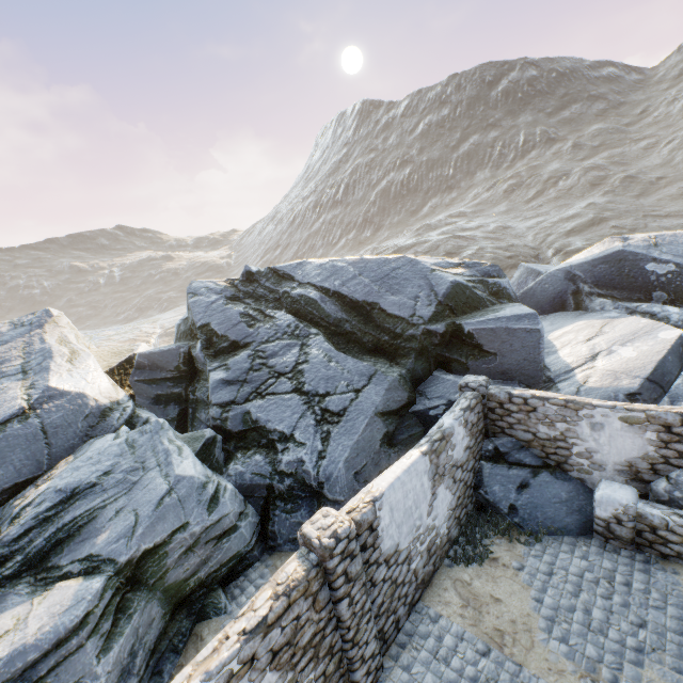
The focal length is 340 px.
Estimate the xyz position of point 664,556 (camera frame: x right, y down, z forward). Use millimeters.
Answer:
(6721, 4477, 7109)

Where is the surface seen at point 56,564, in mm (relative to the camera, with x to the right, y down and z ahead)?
(-5865, 4571, 7016)

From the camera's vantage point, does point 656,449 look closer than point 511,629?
No

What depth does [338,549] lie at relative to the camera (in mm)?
5113

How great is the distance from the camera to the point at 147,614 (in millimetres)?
6746

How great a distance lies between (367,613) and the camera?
5703mm

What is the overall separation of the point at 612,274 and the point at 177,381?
1907 centimetres

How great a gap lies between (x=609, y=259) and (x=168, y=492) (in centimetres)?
1802

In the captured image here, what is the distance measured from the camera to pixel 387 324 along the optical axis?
12414 mm

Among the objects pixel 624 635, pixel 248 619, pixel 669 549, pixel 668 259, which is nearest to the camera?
pixel 248 619

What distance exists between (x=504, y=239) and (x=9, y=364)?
40.2 metres

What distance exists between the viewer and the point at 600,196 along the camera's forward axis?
40.6 metres

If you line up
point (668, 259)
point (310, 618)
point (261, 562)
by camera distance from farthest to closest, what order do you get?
1. point (668, 259)
2. point (261, 562)
3. point (310, 618)

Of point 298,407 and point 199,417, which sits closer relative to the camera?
point 298,407

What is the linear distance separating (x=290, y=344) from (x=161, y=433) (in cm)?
481

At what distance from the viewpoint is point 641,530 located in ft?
23.8

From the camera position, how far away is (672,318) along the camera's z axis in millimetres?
11773

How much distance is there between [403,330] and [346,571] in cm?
805

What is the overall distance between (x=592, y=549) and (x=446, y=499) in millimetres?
3295

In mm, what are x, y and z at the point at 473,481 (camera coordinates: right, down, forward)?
(3513, 3740, 9102)

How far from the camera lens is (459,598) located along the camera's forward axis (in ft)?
23.3

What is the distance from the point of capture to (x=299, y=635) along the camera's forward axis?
479 cm

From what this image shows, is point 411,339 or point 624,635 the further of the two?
point 411,339
